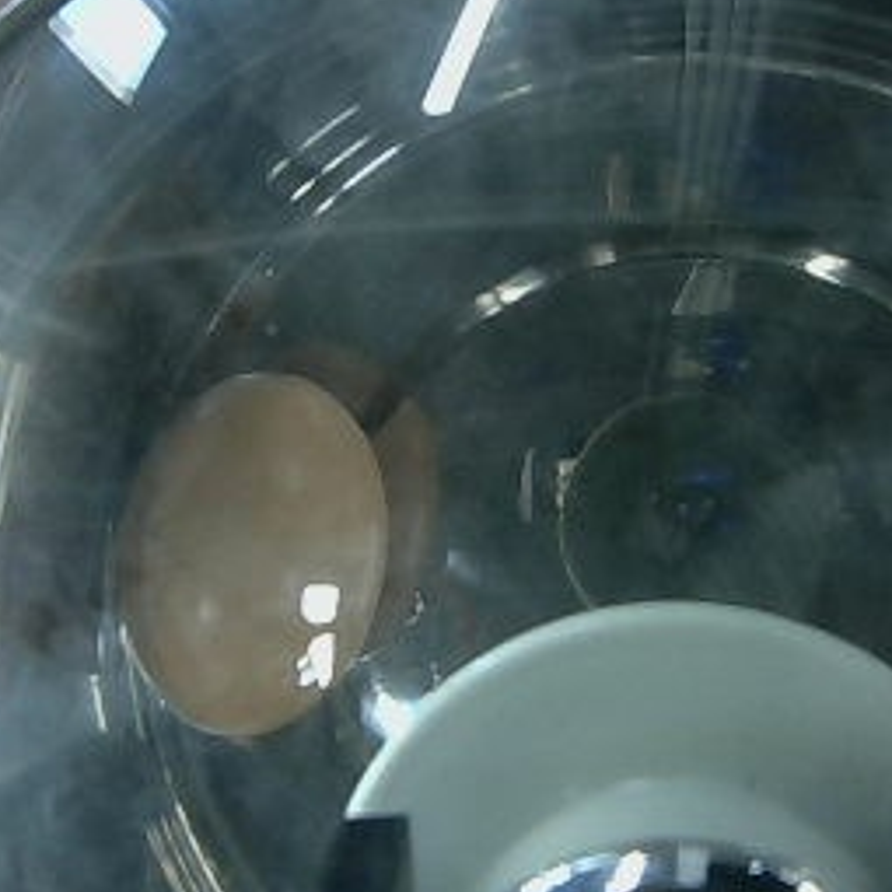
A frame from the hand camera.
I need the width of the tan egg located at [246, 550]. I need it in cm.
Answer:
4.3
Need depth of the tan egg located at [246, 550] from the camera. I need it in cm.
Answer:
25.1
